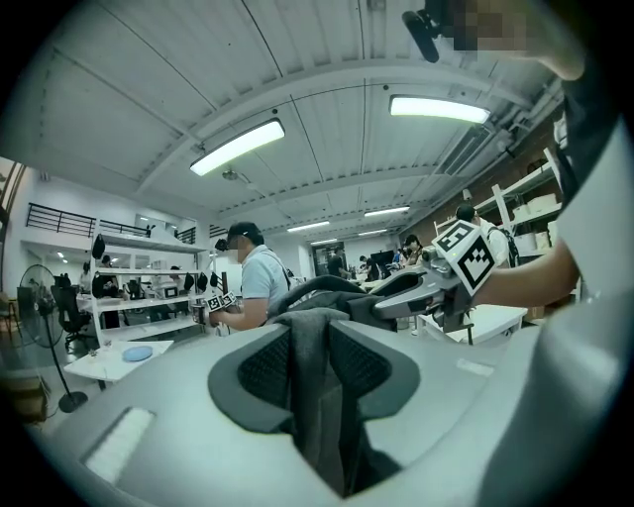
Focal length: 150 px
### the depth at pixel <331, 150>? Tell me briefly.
Depth: 6 feet.

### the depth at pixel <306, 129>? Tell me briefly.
Depth: 5 feet.

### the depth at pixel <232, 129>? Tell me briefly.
Depth: 4 feet.

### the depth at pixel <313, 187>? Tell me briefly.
Depth: 9 feet.

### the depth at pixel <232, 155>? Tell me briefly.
Depth: 4 feet.

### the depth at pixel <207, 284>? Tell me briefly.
Depth: 8 feet.

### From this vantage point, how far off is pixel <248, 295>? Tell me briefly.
It's about 2 feet away.

